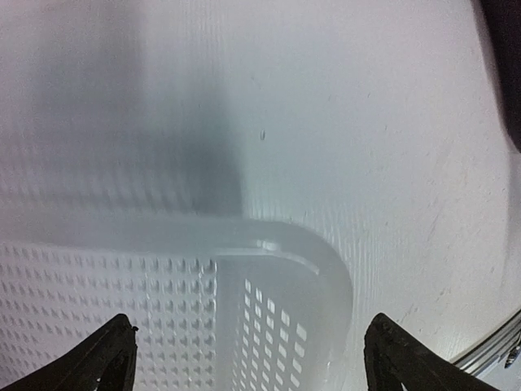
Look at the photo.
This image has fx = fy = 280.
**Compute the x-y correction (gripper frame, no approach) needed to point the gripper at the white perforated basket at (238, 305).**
Move the gripper 1.1 cm left and 7.6 cm down.

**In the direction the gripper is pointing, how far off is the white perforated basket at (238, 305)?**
8.1 cm or so.

